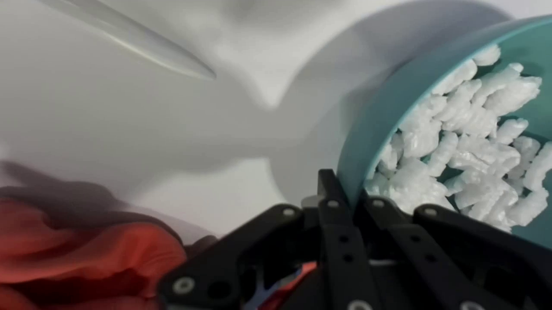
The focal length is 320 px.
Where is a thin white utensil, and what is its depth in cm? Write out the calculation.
Position in the image: (159, 49)
Opposite edges: (122, 45), (136, 21)
Apparent span = √((136 - 122)² + (45 - 21)²) = 28 px
True span ≈ 1.5 cm
Distance from the camera = focal length × true span / apparent span = 320 × 1.5 / 28 = 17.1 cm
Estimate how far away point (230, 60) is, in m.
0.179
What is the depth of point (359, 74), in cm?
19.1
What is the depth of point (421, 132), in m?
0.184
